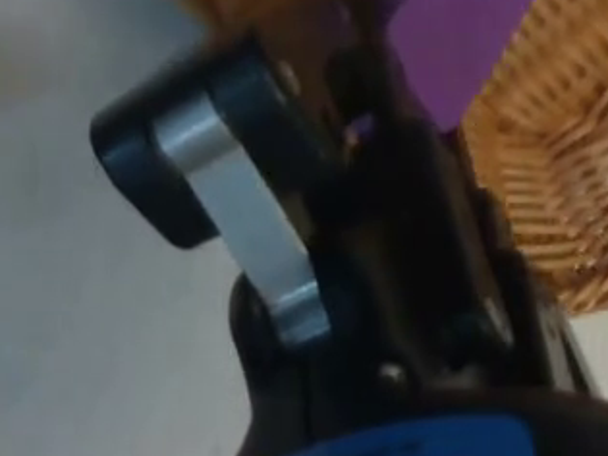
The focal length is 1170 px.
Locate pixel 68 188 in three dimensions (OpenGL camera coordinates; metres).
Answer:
(-0.080, 0.013, -0.392)

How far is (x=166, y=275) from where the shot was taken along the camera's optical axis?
0.418 meters

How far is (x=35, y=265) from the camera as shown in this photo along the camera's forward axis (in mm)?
409

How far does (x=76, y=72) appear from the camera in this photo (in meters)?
0.368

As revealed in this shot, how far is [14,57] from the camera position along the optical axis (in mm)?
362

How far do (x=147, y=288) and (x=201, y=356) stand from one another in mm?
39

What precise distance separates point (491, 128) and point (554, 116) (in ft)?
0.066

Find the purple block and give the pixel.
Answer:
(454,2)

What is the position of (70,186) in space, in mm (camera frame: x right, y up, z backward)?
(-79, 14, -392)

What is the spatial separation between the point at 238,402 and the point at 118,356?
5.3cm

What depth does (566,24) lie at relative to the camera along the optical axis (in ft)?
1.188

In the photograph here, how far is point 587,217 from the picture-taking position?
14.50 inches

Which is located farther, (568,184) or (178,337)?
(178,337)

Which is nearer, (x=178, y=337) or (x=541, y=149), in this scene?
(x=541, y=149)

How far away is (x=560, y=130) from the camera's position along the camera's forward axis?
0.384 m

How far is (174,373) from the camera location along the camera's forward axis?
1.463 ft

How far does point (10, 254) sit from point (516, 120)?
177 mm
